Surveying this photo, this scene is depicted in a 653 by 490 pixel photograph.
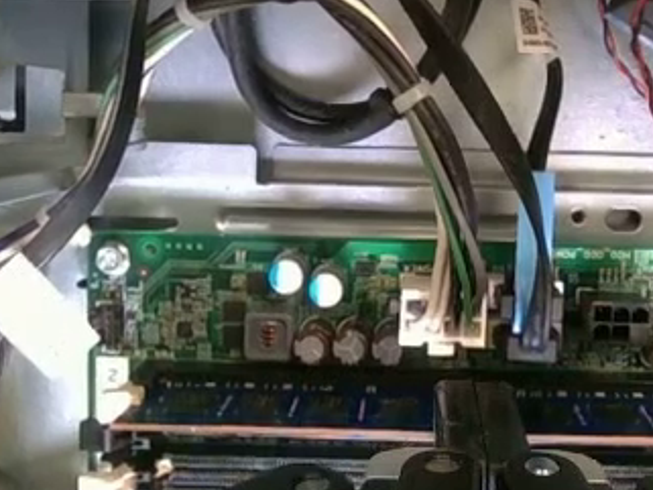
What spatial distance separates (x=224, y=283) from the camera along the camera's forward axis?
0.198 m

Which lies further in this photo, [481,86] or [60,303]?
[60,303]

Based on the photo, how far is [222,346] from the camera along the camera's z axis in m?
0.200

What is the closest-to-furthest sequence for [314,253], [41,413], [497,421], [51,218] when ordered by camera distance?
[497,421], [51,218], [314,253], [41,413]

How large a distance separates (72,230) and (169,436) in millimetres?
57

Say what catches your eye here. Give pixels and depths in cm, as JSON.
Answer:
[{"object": "ram", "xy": [277, 409], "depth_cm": 18.3}]

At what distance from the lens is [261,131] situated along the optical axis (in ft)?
0.664

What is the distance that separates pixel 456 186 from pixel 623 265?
7.2cm

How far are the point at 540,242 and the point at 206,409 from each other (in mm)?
81

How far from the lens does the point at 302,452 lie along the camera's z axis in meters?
0.190

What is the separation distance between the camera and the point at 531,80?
0.193 m

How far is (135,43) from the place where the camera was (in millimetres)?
144

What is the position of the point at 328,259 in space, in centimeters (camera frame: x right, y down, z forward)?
(0.1, 0.3, 19.3)

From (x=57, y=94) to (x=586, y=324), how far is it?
13.8 cm

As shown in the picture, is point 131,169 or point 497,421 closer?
point 497,421

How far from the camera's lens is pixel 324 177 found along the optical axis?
0.202 meters

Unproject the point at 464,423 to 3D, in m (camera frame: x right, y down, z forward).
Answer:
(0.024, 0.030, 0.138)

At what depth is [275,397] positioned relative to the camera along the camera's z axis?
187mm
